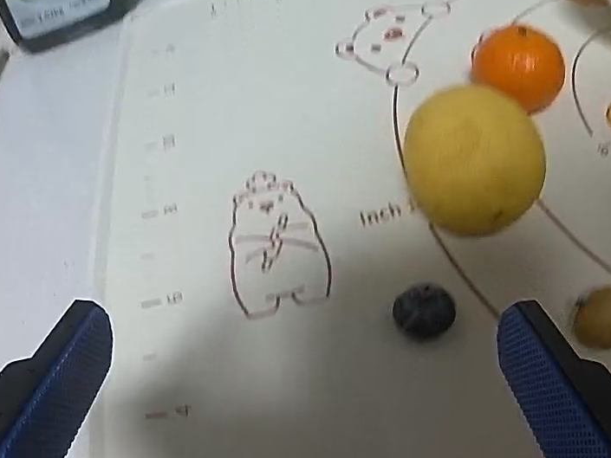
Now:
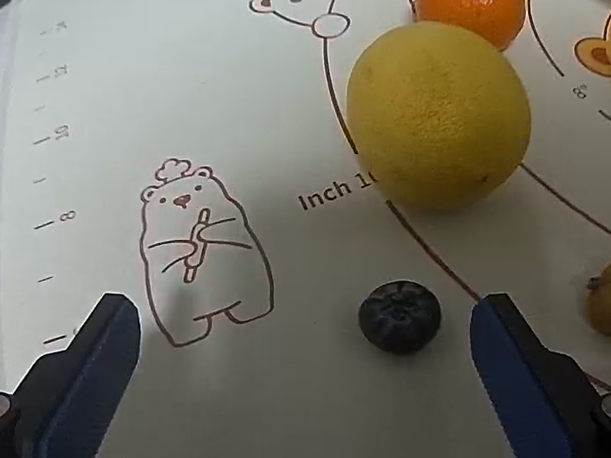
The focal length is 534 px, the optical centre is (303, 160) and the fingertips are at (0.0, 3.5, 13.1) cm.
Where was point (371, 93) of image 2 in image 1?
[420, 140]
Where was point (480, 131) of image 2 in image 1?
[500, 179]
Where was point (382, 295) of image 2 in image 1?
[413, 292]
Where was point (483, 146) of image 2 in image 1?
[501, 191]
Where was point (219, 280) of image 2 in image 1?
[289, 270]
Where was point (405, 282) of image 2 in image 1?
[431, 285]
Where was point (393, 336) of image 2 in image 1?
[417, 324]
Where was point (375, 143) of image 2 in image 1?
[421, 179]
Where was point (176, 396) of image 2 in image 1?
[244, 360]
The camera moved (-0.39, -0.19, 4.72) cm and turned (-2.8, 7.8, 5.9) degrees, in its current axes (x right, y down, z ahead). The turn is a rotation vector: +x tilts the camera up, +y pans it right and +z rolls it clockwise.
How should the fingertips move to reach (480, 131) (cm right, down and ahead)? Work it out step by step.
In image 1: (500, 179)
Lens distortion: too large to triangulate
Estimated depth ≈ 13.5 cm
Right of the camera ≈ 4.7 cm
Down from the camera ≈ -0.8 cm
From the fingertips = (right, down, depth) − fingertips = (4.7, -0.8, 13.5) − (0.0, 3.5, 13.1) = (4.7, -4.3, 0.4) cm
Between the fingers? no
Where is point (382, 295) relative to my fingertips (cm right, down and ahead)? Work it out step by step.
In image 1: (413, 292)
Lens distortion: small
Corrected for the turn = (413, 292) rotated by (2.8, -7.8, -5.9) degrees = (349, 254)
Disparity in y = 254 − 295 = -41 px
Pixels from centre = 254 − 160 = 94 px
Depth = (focal length × move down − pixels from centre × move ahead) ÷ disparity = (534 × (-0.19) − 94 × 4.72) ÷ (-41) = (-101.46 − 443.68) ÷ (-41) = -545.14 ÷ (-41) = 13.3 cm
Right of the camera = (x − centre x) × depth ÷ focal length = (382 − 303) × 13.3 ÷ 534 = 2.0 cm
Down from the camera = (y − centre y) × depth ÷ focal length = (295 − 160) × 13.3 ÷ 534 = 3.4 cm
From the fingertips = (right, down, depth) − fingertips = (2.0, 3.4, 13.3) − (0.0, 3.5, 13.1) = (2.0, -0.1, 0.2) cm
Between the fingers? maybe
